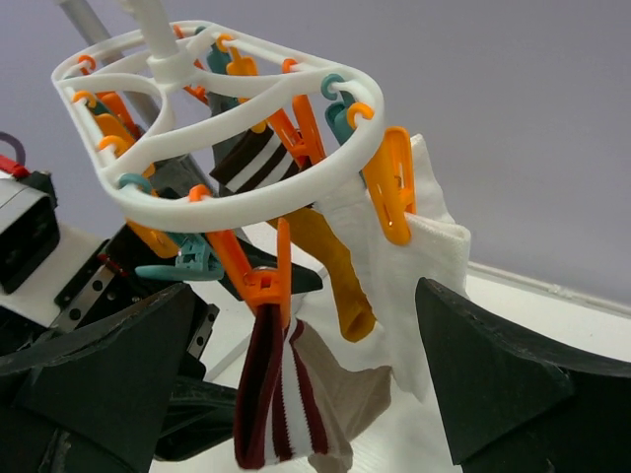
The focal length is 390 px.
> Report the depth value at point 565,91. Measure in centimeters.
34.3
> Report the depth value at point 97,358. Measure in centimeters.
8.5
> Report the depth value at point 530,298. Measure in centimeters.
50.4
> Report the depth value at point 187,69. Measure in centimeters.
21.3
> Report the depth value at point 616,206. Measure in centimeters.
39.0
